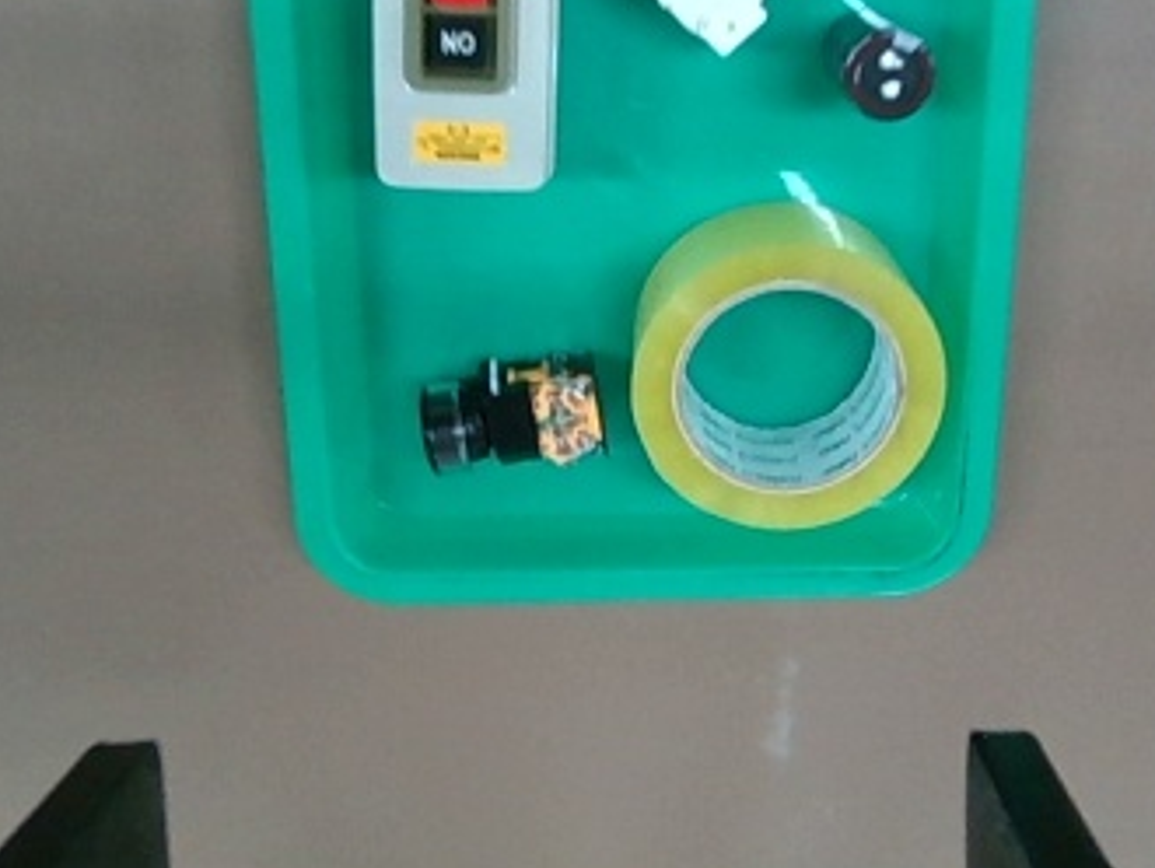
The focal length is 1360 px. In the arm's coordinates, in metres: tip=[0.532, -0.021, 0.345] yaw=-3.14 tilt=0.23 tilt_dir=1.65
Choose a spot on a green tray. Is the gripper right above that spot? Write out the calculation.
Green tray: pixel (306, 274)
Where the gripper would land: (609, 123)
Gap right in the image ≈ -0.109 m
Gap up in the image ≈ -0.047 m
Image right, in the arm's axes = (cos(yaw), sin(yaw)) = (cos(-3.14), sin(-3.14)) = (-1.000, -0.002)
Image up, in the arm's axes = (-sin(yaw), cos(yaw)) = (0.002, -1.000)
Move = gap right * image right + gap up * image up = -0.109 * (-1.000, -0.002) + (-0.047) * (0.002, -1.000) = (0.109, 0.047) m
New position = tip + move = (0.532, -0.021) + (0.109, 0.047) = (0.641, 0.026) m
Length of the move = sqrt(0.109^2 + 0.047^2) = 0.119 m
Lined up (within 0.02 m)? 0.119 >= 0.02, so no
